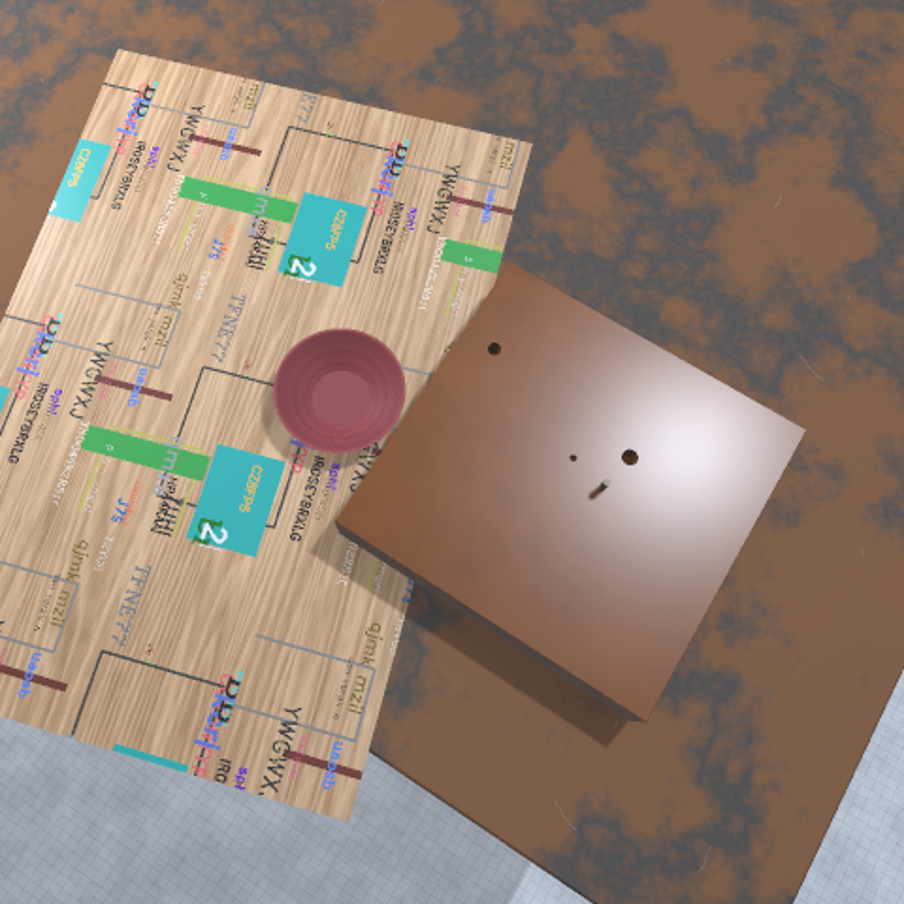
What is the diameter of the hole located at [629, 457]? around 0.01 m
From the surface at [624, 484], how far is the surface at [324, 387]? around 0.20 m
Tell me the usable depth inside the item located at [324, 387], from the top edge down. around 0.02 m
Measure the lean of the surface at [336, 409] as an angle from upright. around 90 degrees
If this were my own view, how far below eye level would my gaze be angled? around 74 degrees
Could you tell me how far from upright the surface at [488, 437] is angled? around 90 degrees
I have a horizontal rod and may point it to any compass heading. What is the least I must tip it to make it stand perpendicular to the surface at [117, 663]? around 90 degrees
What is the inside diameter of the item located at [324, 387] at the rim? around 0.08 m
